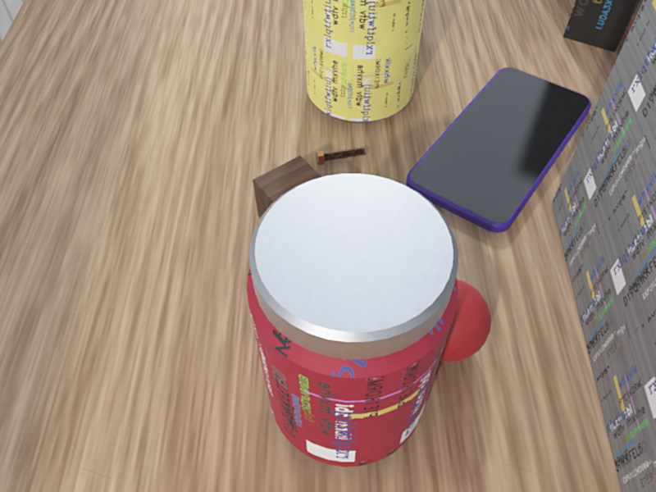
1. Which of the phone at (499, 148) and the jar at (351, 312) is at the greater distance from the camera?
the phone
2. how far between the phone at (499, 148) and the bolt at (338, 155)
No need to be exact.
roughly 10cm
3. The jar at (351, 312) and the surface at (237, 321): distance? No need to be exact.
roughly 14cm
4. How far from the camera would you say the bolt at (338, 155) is? No need to be exact.
roughly 37cm
5. The surface at (276, 187) is how far from the camera? No need to be exact.
roughly 32cm
